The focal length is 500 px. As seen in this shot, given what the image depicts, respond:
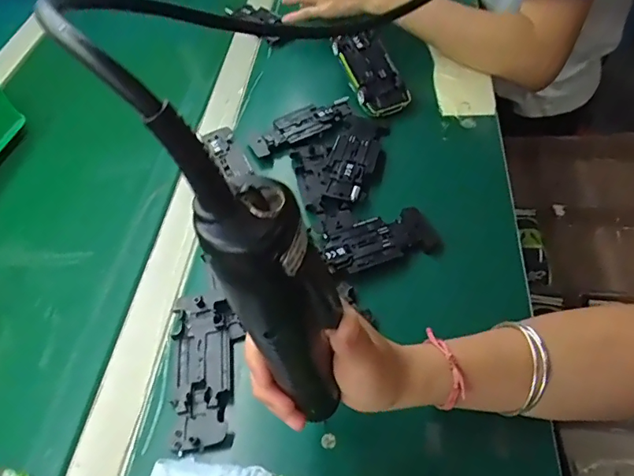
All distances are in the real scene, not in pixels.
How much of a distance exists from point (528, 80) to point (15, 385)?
0.808 metres

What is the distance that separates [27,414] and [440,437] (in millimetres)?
316

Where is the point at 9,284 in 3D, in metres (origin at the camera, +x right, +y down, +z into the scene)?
(-0.291, 0.044, 0.471)

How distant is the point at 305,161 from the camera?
529mm

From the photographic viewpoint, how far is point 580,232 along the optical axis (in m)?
0.729

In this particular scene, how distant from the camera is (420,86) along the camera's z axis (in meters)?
0.598

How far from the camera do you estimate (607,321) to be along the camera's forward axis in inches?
13.45

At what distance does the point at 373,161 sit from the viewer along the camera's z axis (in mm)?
512

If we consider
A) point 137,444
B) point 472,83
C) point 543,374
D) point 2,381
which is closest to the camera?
point 543,374

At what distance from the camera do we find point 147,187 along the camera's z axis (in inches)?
20.98

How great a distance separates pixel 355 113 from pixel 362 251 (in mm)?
200

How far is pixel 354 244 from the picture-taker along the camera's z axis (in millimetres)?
441

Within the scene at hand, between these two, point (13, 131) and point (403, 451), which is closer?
point (403, 451)

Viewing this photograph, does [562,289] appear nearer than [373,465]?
No

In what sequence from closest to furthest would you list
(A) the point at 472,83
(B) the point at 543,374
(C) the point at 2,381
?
(B) the point at 543,374
(C) the point at 2,381
(A) the point at 472,83

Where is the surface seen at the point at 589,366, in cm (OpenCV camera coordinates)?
(17.5, 8.2, 32.0)

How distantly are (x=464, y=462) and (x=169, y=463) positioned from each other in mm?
200

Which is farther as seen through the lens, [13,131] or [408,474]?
[13,131]

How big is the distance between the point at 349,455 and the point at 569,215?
525 mm

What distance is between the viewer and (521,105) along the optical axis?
0.802 meters

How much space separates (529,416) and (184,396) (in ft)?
0.820

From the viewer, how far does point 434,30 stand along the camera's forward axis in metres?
0.735

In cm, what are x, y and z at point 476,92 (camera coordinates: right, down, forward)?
(18.2, -16.6, 56.8)
